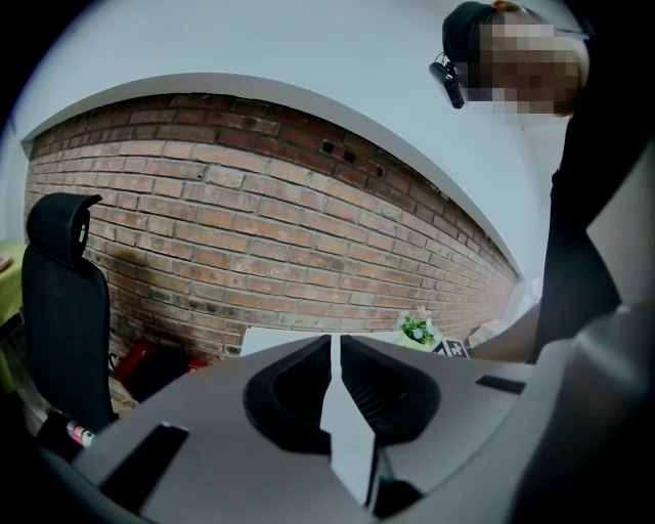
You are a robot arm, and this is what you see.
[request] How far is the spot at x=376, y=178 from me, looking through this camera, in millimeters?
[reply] 483 mm
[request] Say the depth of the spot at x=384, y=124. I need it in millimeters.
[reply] 303 mm
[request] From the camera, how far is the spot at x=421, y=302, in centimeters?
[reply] 72.0 cm
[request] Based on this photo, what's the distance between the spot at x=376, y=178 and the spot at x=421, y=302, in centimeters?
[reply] 63.9 cm
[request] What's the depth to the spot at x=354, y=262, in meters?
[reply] 0.542 m
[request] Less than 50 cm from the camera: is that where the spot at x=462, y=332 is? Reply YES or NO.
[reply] NO
